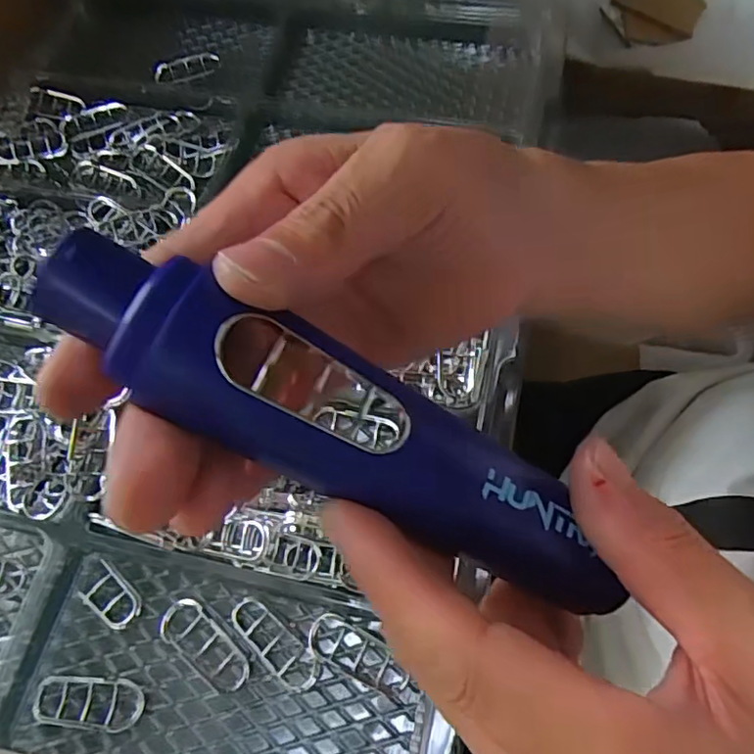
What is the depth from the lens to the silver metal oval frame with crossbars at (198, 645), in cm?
30.0
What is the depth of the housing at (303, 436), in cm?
15.3
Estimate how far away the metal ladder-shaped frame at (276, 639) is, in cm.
29.8
